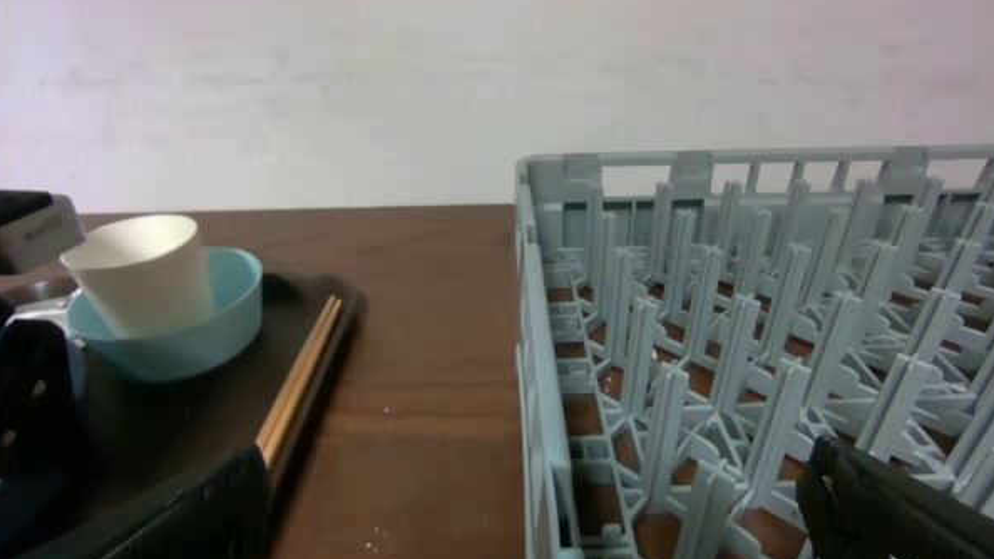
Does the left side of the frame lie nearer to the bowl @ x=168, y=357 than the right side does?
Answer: yes
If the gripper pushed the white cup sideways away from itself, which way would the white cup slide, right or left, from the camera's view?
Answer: left
